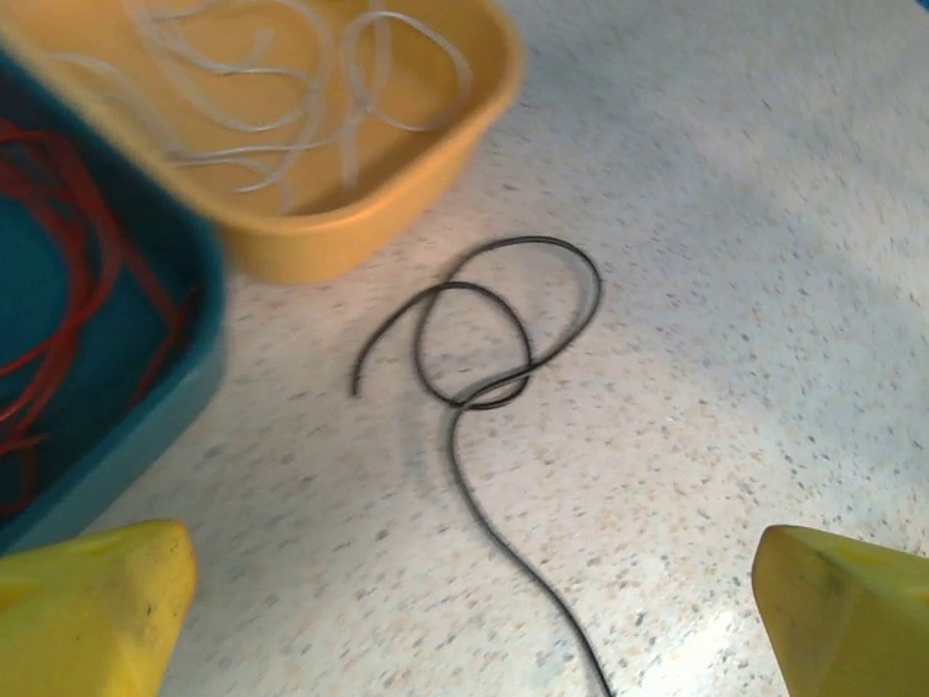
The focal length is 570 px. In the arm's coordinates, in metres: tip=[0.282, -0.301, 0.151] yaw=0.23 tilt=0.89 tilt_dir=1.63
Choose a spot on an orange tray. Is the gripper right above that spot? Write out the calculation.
Orange tray: pixel (363, 225)
Spot straight below the gripper: (402, 571)
Error right in the image ~ -0.025 m
Error up in the image ~ 0.115 m
Image right, in the arm's axes = (cos(yaw), sin(yaw)) = (cos(0.23), sin(0.23)) = (0.974, 0.228)
Image up, in the arm's axes = (-sin(yaw), cos(yaw)) = (-0.228, 0.974)
Move = error right * image right + error up * image up = -0.025 * (0.974, 0.228) + 0.115 * (-0.228, 0.974) = (-0.051, 0.106) m
Goal = tip + move = (0.282, -0.301) + (-0.051, 0.106) = (0.231, -0.195) m
Distance to move = sqrt((-0.051)**2 + 0.106**2) = 0.118 m
Lined up (within 0.02 m)? 0.118 >= 0.02, so no
